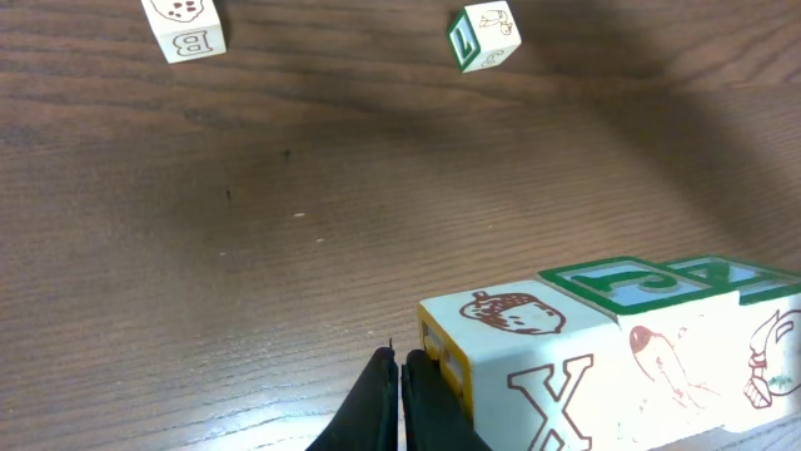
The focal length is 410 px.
remaining end effector advance to the whitish block at (482, 33) (cm)	19.5
L/R of the whitish block at (482, 33) w.r.t. gripper	right
Fingers up or down in cam image for the face block at (527, 346)	up
L/R of the face block at (527, 346) w.r.t. gripper	right
